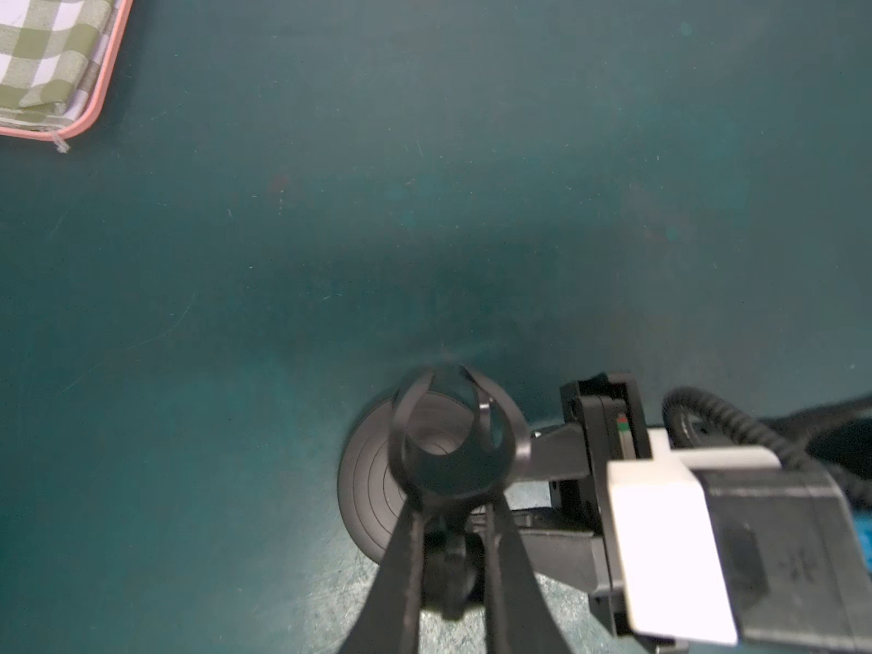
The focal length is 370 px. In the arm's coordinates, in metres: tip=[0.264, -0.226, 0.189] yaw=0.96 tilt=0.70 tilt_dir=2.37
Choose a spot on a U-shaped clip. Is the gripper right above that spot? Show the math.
U-shaped clip: at (401, 436)
Spot straight below the gripper: (449, 527)
Gap right in the picture ≈ -0.012 m
Gap up in the picture ≈ 0.021 m
Picture right, in the arm's axes = (cos(yaw), sin(yaw)) = (cos(0.96), sin(0.96)) = (0.574, 0.819)
Picture up, in the arm's axes = (-sin(yaw), cos(yaw)) = (-0.819, 0.574)
Move = gap right × picture right + gap up × picture up = -0.012 × (0.574, 0.819) + 0.021 × (-0.819, 0.574) = (-0.024, 0.002) m
New position = tip + move = (0.264, -0.226) + (-0.024, 0.002) = (0.240, -0.224) m
Length of the move = √((-0.024)² + 0.002²) = 0.024 m
Lined up (within 0.02 m)? 0.024 ≥ 0.02, so no
